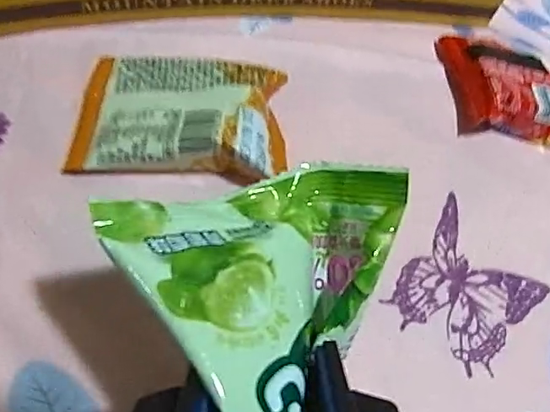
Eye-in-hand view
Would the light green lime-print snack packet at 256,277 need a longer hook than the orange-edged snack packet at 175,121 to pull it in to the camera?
no
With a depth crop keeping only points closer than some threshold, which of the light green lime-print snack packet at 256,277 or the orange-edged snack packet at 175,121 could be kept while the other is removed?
the light green lime-print snack packet
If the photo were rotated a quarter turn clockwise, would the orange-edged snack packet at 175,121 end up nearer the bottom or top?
top
